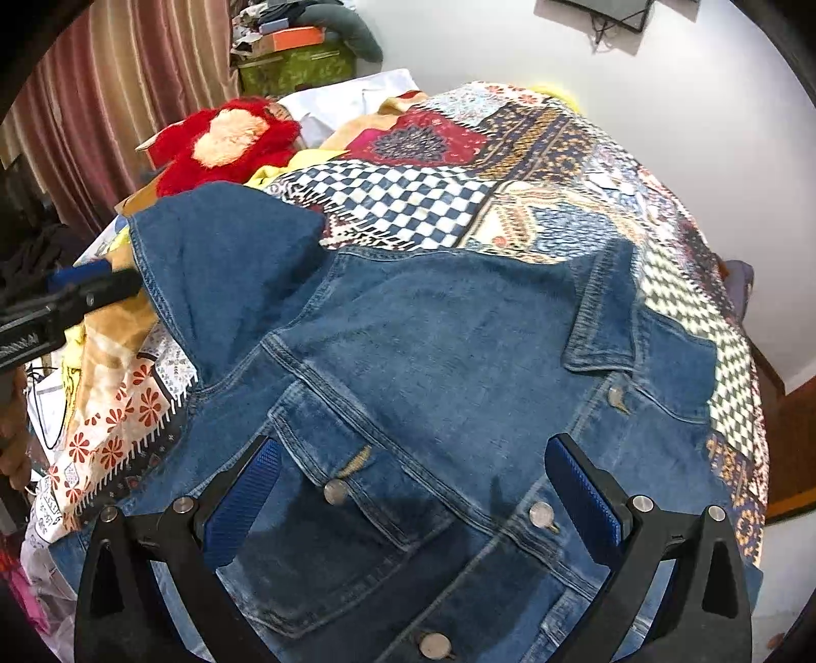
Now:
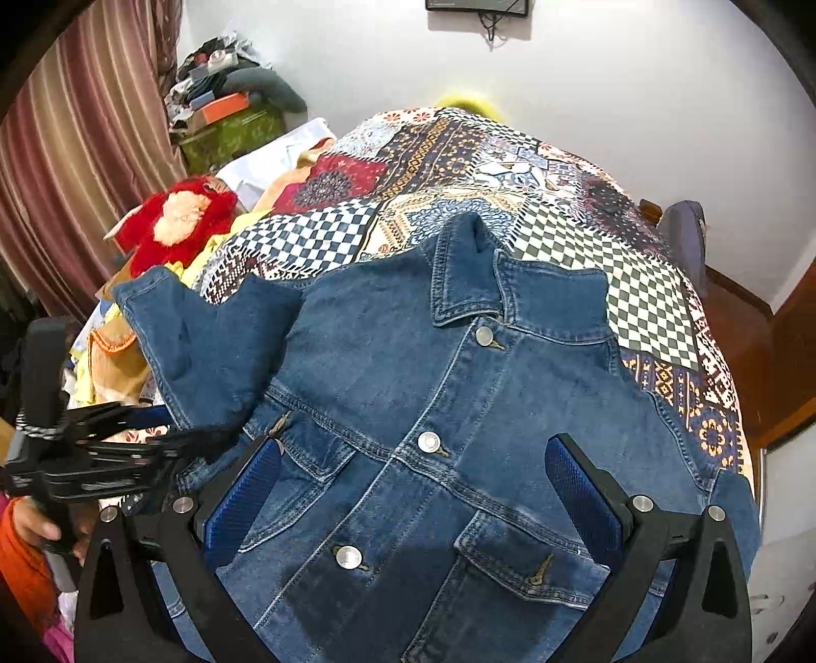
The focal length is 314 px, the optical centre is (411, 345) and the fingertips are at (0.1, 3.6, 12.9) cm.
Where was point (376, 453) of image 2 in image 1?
[480, 523]
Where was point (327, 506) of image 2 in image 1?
[409, 582]
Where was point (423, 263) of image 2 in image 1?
[569, 286]
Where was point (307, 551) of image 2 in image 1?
[382, 639]
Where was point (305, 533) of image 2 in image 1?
[378, 615]
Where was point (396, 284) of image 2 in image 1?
[528, 300]
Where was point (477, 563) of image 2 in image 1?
[556, 642]
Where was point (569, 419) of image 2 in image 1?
[663, 497]
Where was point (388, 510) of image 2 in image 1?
[485, 592]
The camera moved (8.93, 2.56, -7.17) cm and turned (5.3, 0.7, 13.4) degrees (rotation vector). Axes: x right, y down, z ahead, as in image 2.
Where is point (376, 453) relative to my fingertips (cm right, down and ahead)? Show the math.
Match in image 1: (480, 523)
Lens distortion: too large to triangulate
Estimated depth ≈ 22.3 cm
Right of the camera ≈ -2.6 cm
Down from the camera ≈ 8.1 cm
From the fingertips = (right, down, depth) − fingertips = (-2.6, 8.1, 22.3) − (0.1, 3.6, 12.9) = (-2.7, 4.5, 9.4) cm
Between the fingers? no
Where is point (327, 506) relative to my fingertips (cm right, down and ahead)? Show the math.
Match in image 1: (409, 582)
Lens distortion: too large to triangulate
Estimated depth ≈ 19.6 cm
Right of the camera ≈ -6.0 cm
Down from the camera ≈ 11.5 cm
From the fingertips = (right, down, depth) − fingertips = (-6.0, 11.5, 19.6) − (0.1, 3.6, 12.9) = (-6.1, 7.9, 6.7) cm
Between the fingers? no
